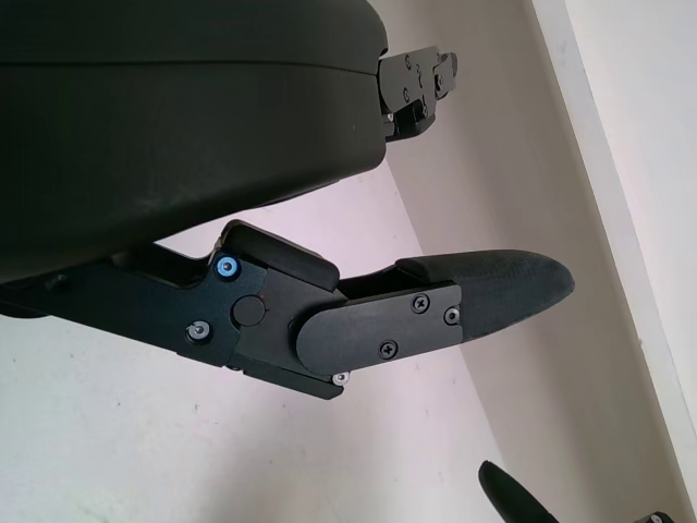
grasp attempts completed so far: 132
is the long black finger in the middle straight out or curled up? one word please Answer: straight
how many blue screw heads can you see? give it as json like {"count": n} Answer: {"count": 1}
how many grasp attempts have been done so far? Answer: 132 grasp attempts have been completed so far.
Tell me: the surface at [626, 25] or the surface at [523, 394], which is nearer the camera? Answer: The nearer to the camera, of the surface at [626, 25] and the surface at [523, 394], is the surface at [626, 25].
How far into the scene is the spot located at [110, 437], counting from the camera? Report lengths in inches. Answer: From where the picture was taken, the spot located at [110, 437] is about 7.1 inches away.
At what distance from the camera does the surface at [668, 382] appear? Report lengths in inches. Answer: The surface at [668, 382] is at a depth of 18.0 inches.
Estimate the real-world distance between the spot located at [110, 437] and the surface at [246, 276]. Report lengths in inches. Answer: A straight line from the spot located at [110, 437] to the surface at [246, 276] would be 6.0 inches long.
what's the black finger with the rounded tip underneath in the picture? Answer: it's below the big smooth black casing.
